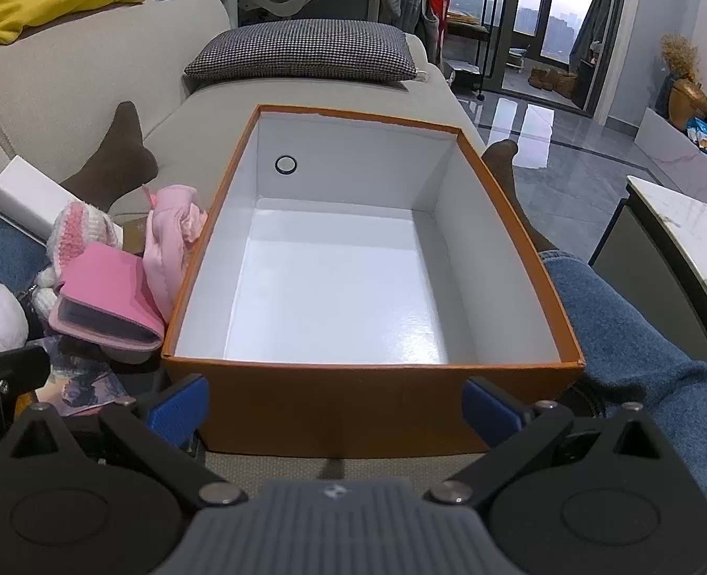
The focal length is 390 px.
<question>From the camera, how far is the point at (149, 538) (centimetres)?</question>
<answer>Around 4 centimetres</answer>
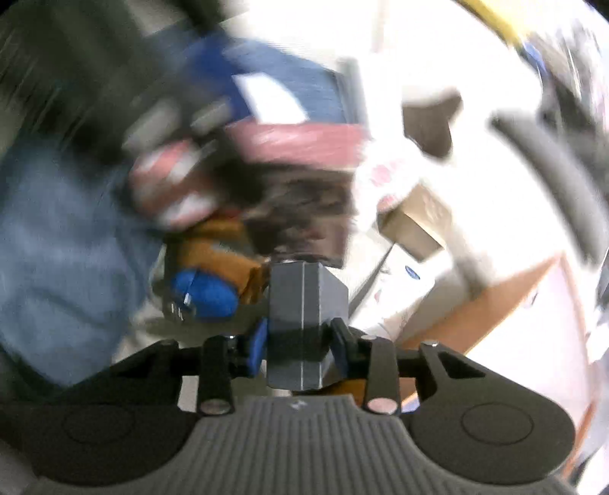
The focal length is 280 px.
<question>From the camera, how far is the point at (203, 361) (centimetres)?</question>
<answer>Around 8 centimetres</answer>
